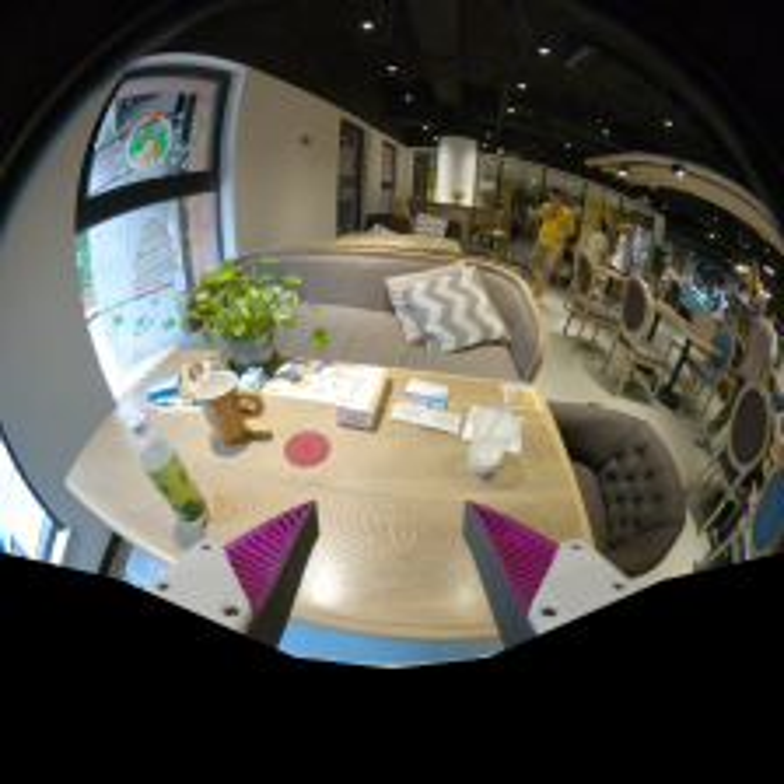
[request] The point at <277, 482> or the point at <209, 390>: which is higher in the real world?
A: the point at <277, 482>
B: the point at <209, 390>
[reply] B
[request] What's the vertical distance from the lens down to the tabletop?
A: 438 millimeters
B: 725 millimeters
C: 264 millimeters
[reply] A
